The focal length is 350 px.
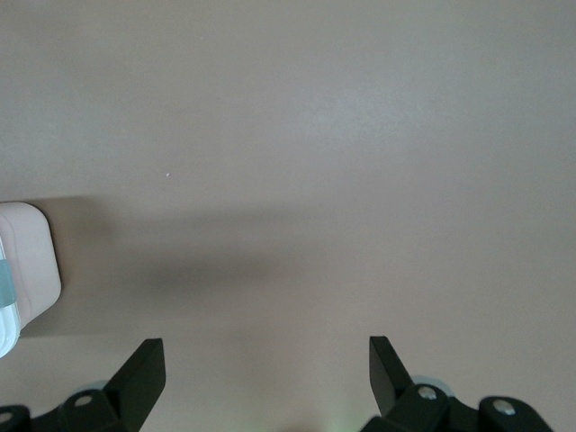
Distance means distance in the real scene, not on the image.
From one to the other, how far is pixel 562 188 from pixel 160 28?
70.0cm

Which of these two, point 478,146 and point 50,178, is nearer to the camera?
point 478,146

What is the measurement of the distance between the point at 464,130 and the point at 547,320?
36.9 cm

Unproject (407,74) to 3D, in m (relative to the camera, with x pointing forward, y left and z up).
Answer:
(0.546, -0.184, 0.226)

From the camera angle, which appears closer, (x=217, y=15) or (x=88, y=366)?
(x=217, y=15)

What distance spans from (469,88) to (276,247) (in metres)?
0.402

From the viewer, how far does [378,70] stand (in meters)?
0.546

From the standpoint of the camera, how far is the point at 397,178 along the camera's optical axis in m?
0.575

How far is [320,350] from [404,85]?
1.562 ft

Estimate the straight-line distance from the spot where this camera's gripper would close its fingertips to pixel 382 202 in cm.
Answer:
45.8

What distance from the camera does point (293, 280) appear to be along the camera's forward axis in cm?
61.3

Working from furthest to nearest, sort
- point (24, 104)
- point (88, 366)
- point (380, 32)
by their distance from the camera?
point (88, 366), point (24, 104), point (380, 32)

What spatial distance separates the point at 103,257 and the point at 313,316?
0.392 metres

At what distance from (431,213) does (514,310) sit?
23.1 cm

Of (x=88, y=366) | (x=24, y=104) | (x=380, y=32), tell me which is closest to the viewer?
(x=380, y=32)

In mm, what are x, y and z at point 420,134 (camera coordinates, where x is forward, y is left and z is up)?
(561, -211, 134)

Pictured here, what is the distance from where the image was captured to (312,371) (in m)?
0.642

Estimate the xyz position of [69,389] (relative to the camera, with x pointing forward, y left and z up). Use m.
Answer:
(0.672, 0.430, -0.335)

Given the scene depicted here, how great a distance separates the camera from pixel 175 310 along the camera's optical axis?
2.076 ft

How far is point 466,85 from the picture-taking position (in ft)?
1.787

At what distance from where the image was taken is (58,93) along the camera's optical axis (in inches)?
22.56

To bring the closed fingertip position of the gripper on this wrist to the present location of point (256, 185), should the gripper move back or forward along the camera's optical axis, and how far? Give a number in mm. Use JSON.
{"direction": "forward", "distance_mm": 423}

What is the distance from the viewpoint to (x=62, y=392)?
26.54 inches

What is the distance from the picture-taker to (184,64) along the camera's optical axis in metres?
0.557

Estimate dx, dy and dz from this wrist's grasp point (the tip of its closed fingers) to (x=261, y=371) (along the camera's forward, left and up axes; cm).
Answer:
(48.3, 4.3, -22.7)

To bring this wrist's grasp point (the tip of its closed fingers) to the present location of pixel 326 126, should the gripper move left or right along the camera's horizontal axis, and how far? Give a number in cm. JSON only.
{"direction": "right", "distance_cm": 6.9}
